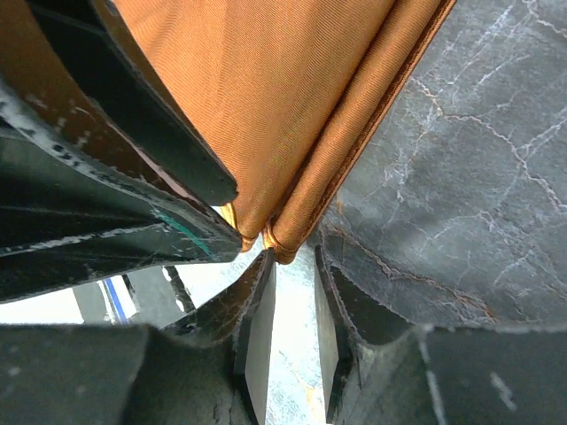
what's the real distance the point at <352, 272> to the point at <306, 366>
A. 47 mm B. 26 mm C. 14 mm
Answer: A.
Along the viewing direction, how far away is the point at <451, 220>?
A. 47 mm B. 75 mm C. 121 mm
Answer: C.
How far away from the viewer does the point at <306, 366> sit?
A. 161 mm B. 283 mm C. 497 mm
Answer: A.
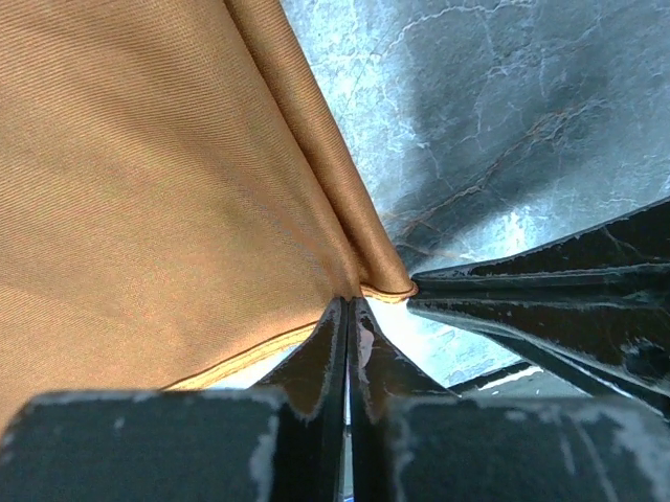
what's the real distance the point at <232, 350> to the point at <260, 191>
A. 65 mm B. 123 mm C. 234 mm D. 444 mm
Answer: A.
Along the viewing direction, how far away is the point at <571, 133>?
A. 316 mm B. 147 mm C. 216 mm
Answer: B.
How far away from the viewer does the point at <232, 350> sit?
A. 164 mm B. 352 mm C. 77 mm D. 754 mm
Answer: A.
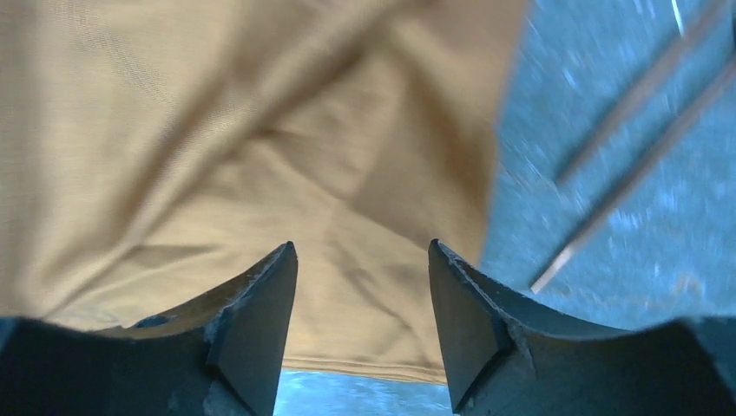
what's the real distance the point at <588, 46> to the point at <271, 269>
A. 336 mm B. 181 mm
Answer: B.
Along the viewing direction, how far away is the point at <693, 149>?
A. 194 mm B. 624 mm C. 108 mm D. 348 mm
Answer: A.
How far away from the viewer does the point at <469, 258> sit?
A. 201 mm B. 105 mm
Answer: A.
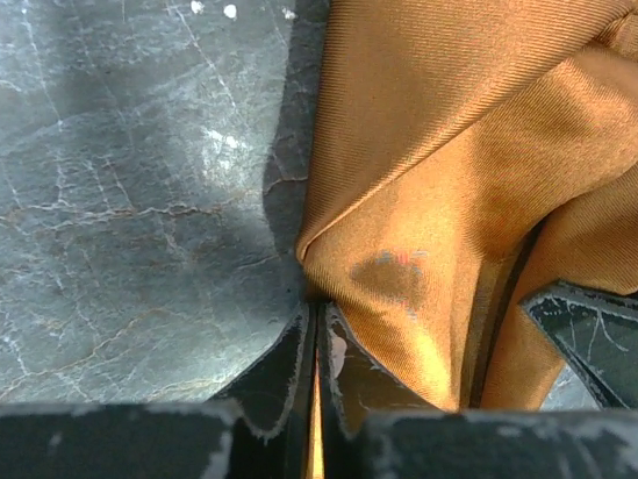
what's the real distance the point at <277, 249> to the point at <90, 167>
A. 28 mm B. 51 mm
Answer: B.
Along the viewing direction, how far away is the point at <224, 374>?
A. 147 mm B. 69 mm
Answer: A.
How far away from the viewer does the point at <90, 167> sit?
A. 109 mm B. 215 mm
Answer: A.
